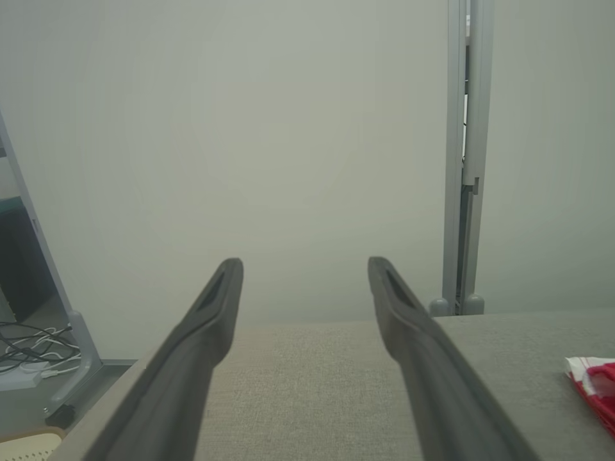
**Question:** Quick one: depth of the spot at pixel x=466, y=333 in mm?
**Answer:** About 387 mm

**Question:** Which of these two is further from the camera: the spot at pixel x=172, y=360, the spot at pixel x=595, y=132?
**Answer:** The spot at pixel x=595, y=132

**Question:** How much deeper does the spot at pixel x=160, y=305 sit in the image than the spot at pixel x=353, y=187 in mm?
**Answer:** About 155 mm

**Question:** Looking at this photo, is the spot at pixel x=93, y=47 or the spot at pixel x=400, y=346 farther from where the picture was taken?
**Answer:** The spot at pixel x=93, y=47

